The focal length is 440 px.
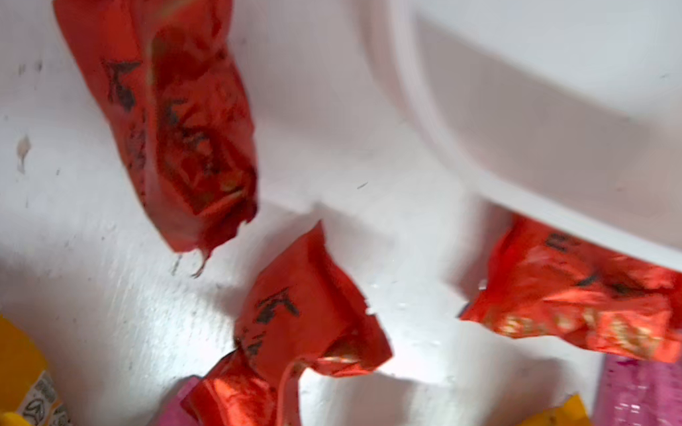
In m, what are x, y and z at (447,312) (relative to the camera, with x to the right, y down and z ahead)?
(0.048, 0.042, 0.192)

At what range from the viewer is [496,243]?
0.616 feet

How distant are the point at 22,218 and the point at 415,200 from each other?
0.137 m

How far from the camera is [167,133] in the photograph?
13.1cm

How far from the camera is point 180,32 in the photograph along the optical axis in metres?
0.114

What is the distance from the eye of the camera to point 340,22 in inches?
6.25

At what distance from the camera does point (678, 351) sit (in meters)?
0.167

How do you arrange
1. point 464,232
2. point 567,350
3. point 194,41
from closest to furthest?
point 194,41
point 464,232
point 567,350

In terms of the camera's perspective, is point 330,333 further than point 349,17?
No

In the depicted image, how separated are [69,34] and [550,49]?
16.3 cm

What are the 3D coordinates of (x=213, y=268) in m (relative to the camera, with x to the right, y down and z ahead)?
(-0.047, 0.020, 0.170)

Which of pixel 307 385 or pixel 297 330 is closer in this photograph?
pixel 297 330

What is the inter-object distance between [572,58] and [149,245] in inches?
6.88

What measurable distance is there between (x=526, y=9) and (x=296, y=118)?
0.094m

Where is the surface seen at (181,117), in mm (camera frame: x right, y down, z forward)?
(-45, -25, 132)

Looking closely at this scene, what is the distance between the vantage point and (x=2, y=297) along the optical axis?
16.1 centimetres

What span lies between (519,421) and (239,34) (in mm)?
206

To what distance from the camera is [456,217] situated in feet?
0.598

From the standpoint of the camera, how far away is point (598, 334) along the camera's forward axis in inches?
6.83

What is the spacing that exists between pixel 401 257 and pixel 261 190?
62 mm

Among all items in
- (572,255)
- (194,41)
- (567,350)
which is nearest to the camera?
(194,41)

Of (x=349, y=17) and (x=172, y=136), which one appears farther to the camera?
(x=349, y=17)

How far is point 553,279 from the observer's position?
159 millimetres
